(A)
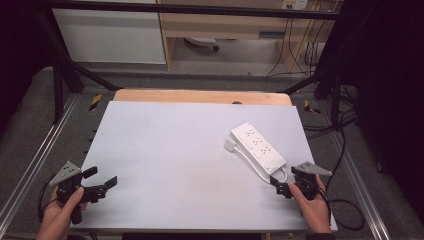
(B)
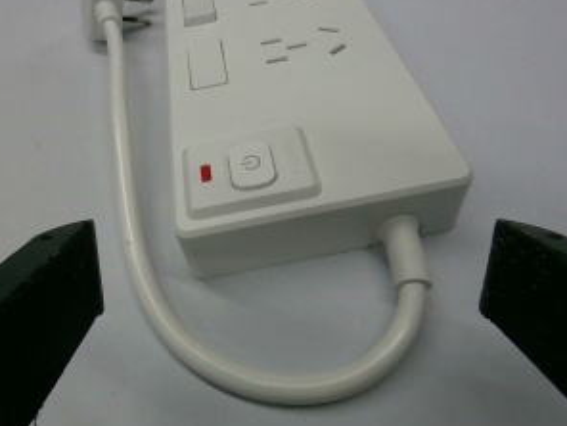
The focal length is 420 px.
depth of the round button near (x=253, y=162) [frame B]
Around 0.122 metres.
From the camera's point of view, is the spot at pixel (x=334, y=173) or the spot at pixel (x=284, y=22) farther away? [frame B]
The spot at pixel (x=284, y=22), I'd say.
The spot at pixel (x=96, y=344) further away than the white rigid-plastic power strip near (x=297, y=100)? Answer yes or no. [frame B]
no
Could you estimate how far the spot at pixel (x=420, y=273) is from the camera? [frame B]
It's roughly 0.117 metres from the lens.
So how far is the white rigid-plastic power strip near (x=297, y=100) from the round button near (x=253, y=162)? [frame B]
Somewhere around 0.033 metres.
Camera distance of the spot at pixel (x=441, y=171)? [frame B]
The camera is 0.120 metres from the spot at pixel (x=441, y=171).
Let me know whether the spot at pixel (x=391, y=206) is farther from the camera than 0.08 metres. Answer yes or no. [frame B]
yes
